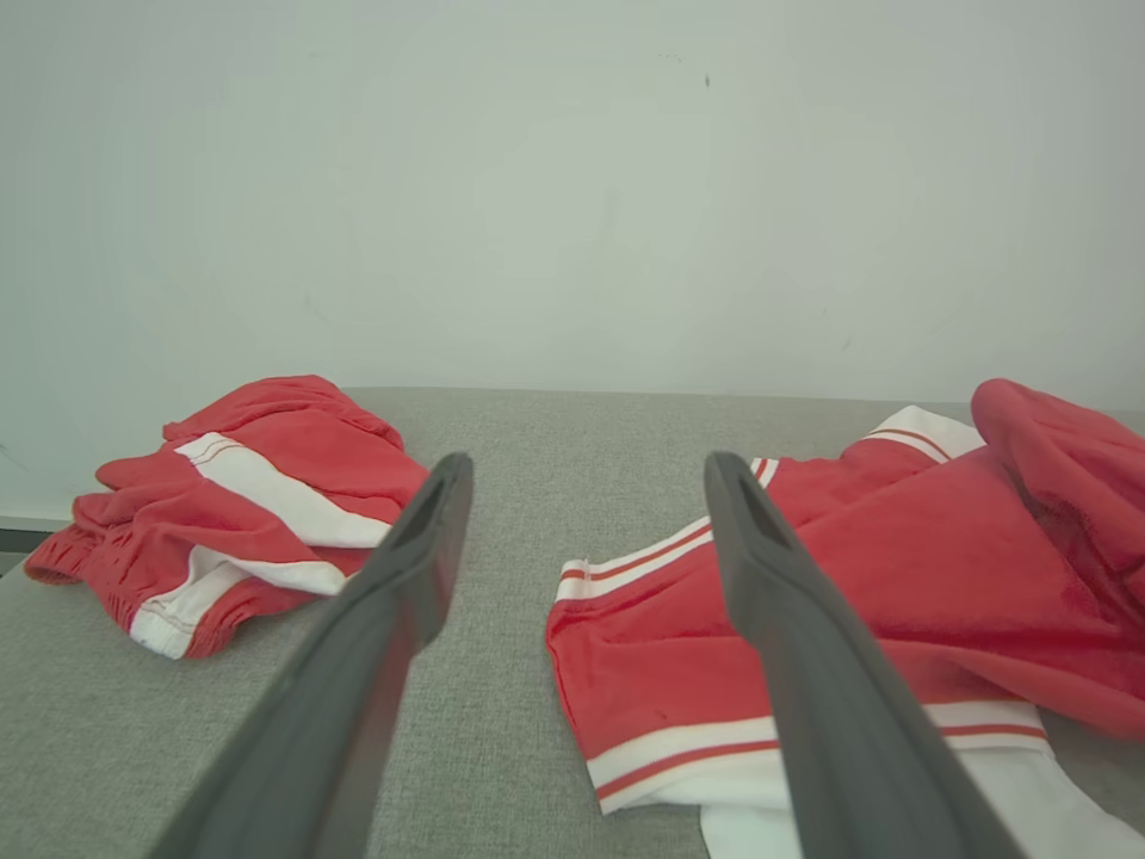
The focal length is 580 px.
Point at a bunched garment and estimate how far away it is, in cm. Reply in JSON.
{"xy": [248, 501], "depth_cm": 24.2}
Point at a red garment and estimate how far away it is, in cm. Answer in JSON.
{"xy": [916, 572], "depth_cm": 24.5}
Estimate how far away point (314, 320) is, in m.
0.623
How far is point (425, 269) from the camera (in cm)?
59.7
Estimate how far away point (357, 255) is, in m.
0.592
